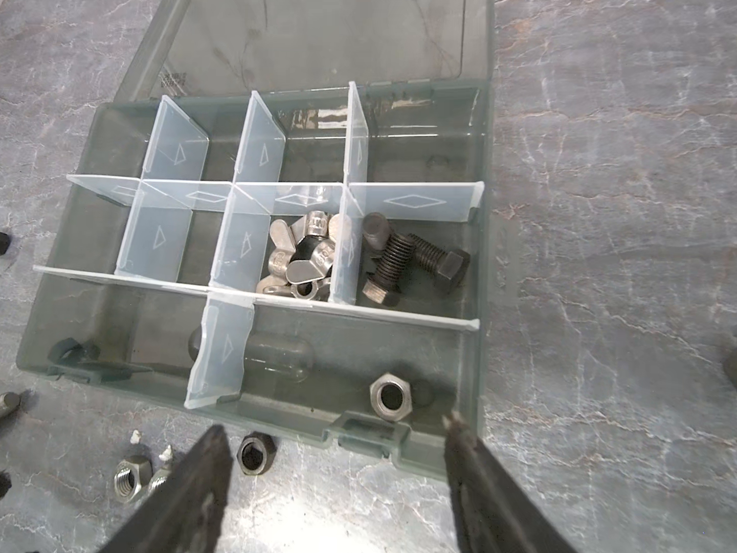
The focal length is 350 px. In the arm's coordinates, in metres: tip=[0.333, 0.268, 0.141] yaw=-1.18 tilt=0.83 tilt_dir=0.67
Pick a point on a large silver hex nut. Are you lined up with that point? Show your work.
Large silver hex nut: pixel (389, 391)
Where the gripper would land, going straight down: (392, 406)
Gap right in the image ≈ -0.001 m
Gap up in the image ≈ 0.008 m
Image right, in the arm's axes = (cos(yaw), sin(yaw)) = (cos(-1.18), sin(-1.18)) = (0.381, -0.925)
Image up, in the arm's axes = (-sin(yaw), cos(yaw)) = (0.925, 0.381)
Move = gap right * image right + gap up * image up = -0.001 * (0.381, -0.925) + 0.008 * (0.925, 0.381) = (0.007, 0.004) m
Goal = tip + move = (0.333, 0.268) + (0.007, 0.004) = (0.340, 0.272) m
Distance to move = sqrt(0.007^2 + 0.004^2) = 0.008 m
Lined up (within 0.02 m)? 0.008 < 0.02, so yes
